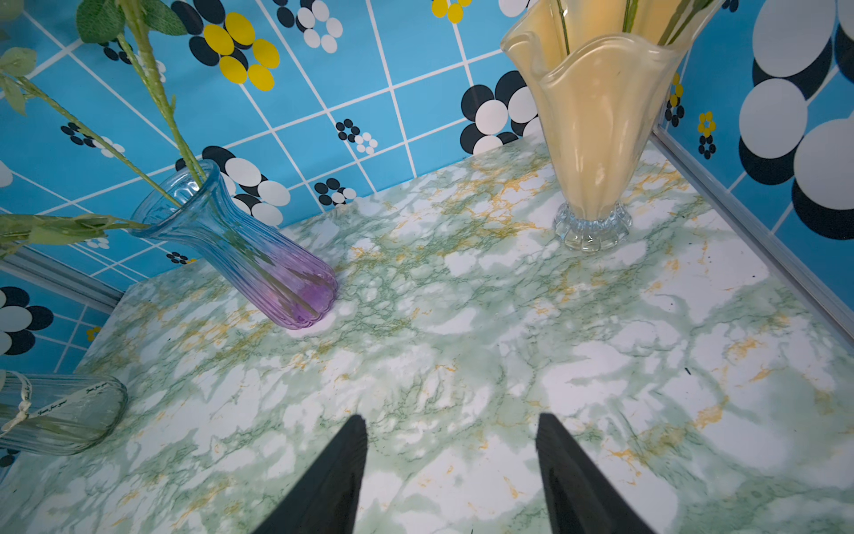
Measure how far the vase at pixel [274, 271] is from the gripper's fingertips. Use cm. Digits only.
Answer:
35.4
The distance from the gripper fingertips to the green stem at pixel [147, 71] is what (cm)? Digits only.
Answer:
31.2
Would the green leaf at pixel [99, 15] remain out ahead of the end effector after it moves 51 cm forward? Return a boolean.
Answer:
False
Compute the x-y correction (tool frame, no approach) needed to point the gripper at the green leaf at pixel [99, 15]. Use cm. Digits only. Count left and down as positive.
Answer:
[+31.2, -15.1]
